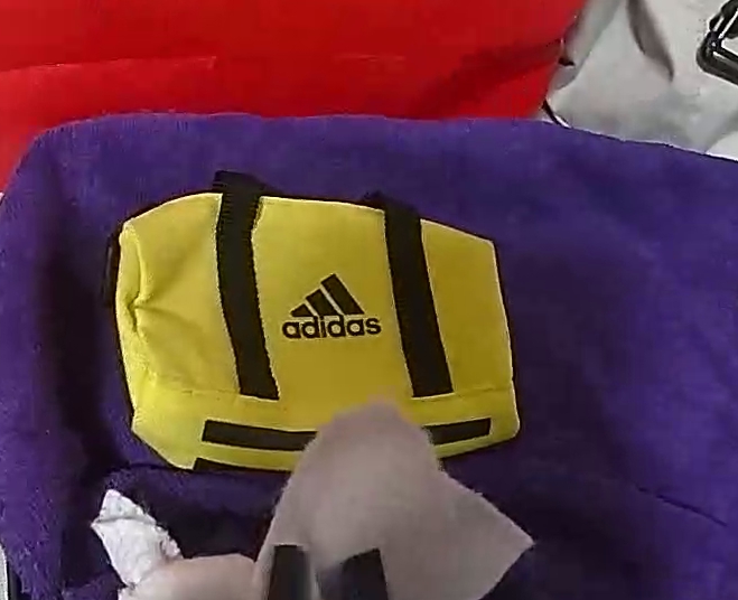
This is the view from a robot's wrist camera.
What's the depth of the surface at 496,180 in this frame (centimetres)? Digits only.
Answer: 22.8
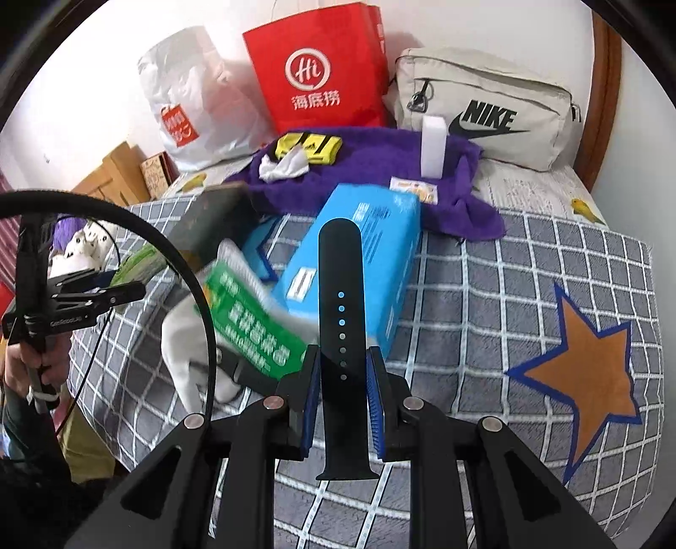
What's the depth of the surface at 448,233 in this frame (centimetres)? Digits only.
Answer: 25.8
